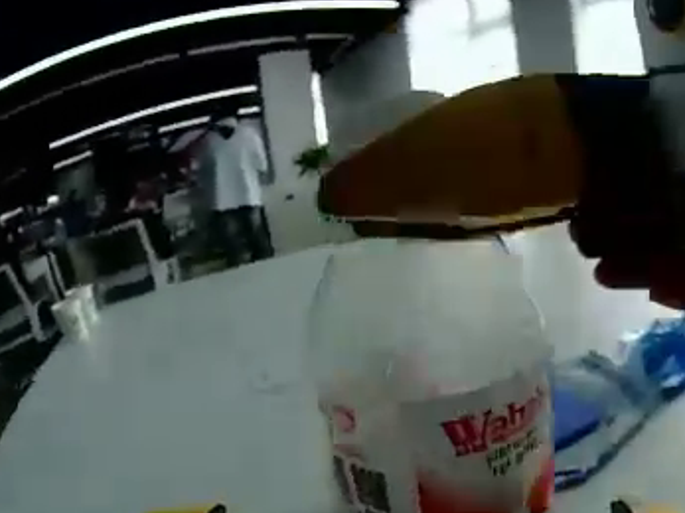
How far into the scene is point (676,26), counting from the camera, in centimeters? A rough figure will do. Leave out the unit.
9

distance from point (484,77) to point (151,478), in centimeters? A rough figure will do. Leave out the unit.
373

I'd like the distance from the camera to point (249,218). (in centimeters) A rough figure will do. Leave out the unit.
281

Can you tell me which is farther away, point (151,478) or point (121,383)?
point (121,383)

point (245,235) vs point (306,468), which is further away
point (245,235)

